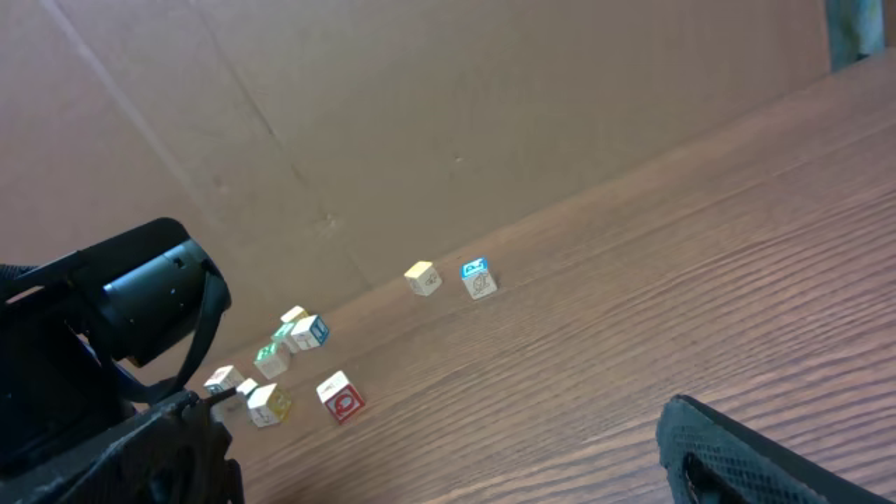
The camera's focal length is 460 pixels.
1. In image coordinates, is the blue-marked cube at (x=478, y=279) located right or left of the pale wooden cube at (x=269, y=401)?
Right.
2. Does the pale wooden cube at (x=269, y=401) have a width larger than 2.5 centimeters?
Yes.
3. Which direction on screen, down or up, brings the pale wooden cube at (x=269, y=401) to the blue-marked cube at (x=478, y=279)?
Up.
